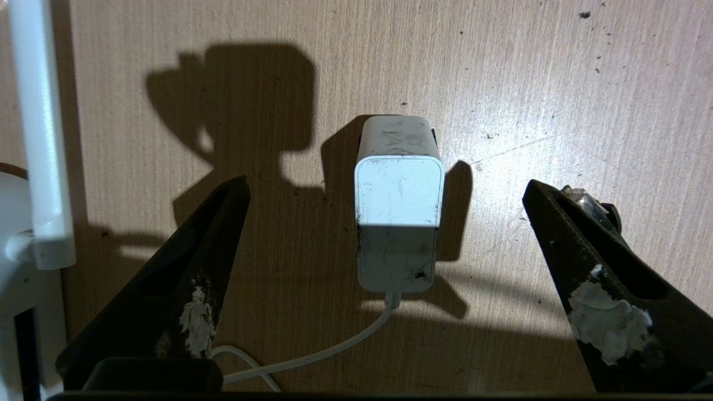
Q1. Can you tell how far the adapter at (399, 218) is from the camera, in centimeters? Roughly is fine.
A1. Approximately 12 cm

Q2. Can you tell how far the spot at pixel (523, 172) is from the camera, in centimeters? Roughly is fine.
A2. Approximately 16 cm

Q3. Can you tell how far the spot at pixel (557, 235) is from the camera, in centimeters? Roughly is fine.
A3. Approximately 10 cm

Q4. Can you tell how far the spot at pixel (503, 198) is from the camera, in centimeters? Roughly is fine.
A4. Approximately 17 cm

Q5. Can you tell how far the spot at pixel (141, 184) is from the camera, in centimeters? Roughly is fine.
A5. Approximately 18 cm

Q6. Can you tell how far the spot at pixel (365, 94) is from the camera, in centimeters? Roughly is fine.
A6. Approximately 16 cm

